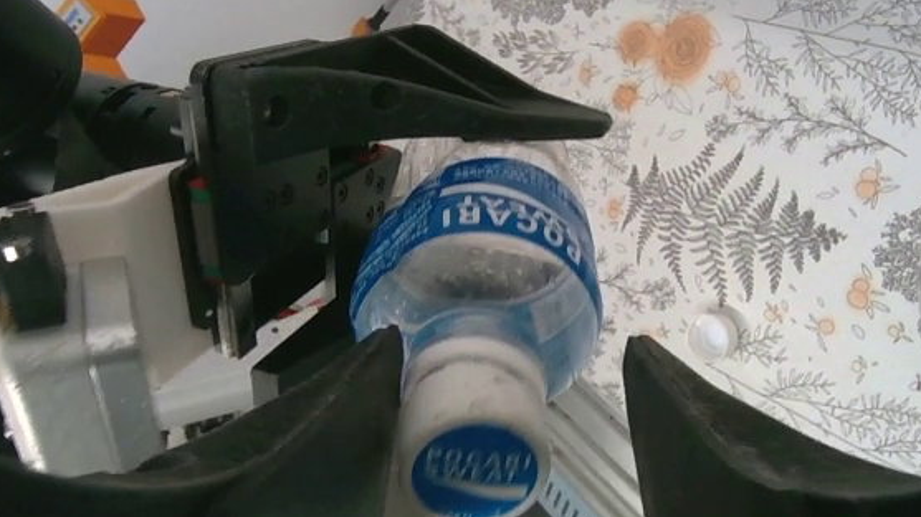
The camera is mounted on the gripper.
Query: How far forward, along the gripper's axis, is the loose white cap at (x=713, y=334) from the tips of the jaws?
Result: ~154 mm
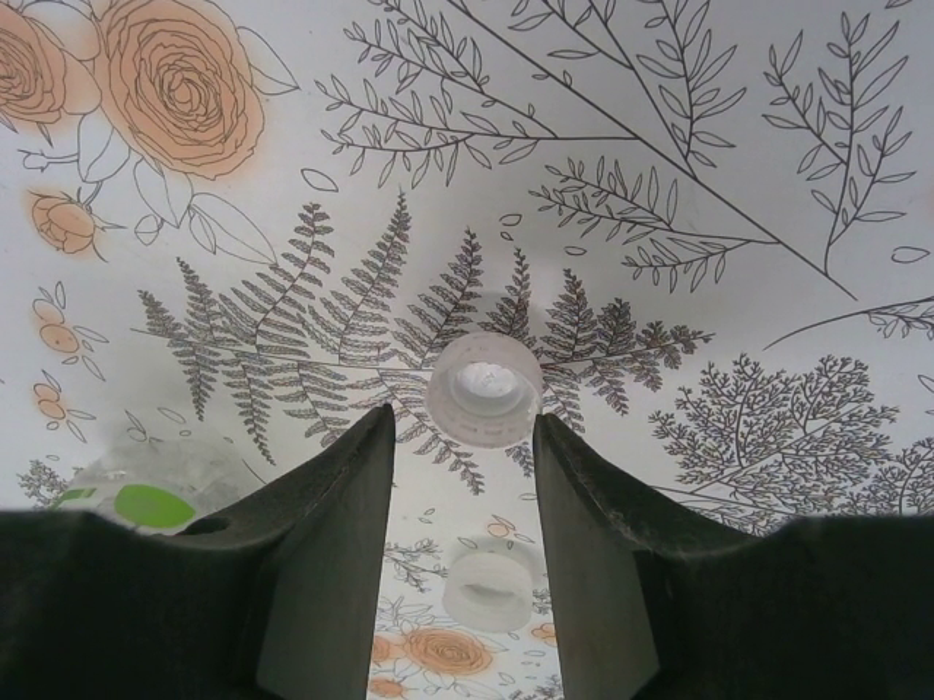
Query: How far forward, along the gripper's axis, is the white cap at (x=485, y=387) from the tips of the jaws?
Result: ~7 mm
